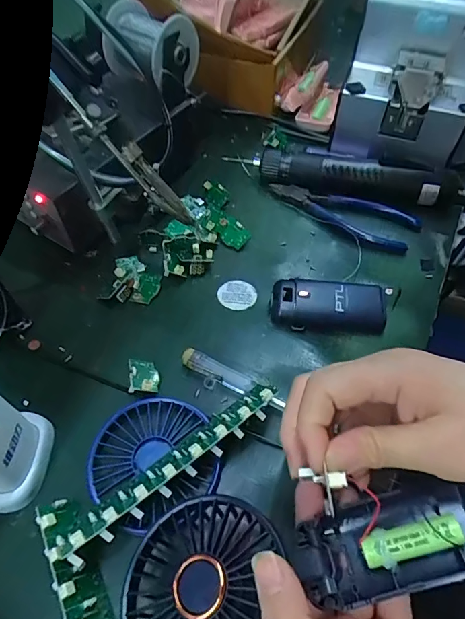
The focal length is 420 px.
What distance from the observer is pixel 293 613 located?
17.9cm

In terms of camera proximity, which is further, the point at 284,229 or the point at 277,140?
the point at 277,140

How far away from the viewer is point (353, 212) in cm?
42.7

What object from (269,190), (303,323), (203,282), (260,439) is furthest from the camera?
(269,190)

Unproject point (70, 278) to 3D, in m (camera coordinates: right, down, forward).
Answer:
(-0.148, -0.028, 0.387)

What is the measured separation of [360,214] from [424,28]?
0.18m

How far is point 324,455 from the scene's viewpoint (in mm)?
208

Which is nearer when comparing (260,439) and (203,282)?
(260,439)

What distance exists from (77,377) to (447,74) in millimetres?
438

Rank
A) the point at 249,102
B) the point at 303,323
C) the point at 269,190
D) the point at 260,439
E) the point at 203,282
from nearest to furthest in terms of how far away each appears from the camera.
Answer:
1. the point at 260,439
2. the point at 303,323
3. the point at 203,282
4. the point at 269,190
5. the point at 249,102

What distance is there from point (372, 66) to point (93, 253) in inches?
13.18

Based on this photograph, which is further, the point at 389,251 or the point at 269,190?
the point at 269,190

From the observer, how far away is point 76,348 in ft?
1.13

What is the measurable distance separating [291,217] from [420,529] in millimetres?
301

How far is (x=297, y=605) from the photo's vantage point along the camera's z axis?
0.595ft

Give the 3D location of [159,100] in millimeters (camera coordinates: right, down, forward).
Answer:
(-66, -190, 386)

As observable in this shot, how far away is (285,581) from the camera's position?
0.19 meters

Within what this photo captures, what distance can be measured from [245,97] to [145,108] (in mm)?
154

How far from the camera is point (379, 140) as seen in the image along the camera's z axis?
0.43 m

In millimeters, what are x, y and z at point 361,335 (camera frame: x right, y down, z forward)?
(107, 22, 347)

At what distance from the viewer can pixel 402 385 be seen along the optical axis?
20.5cm

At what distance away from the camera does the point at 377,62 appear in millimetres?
429

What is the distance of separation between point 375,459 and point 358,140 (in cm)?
35.4
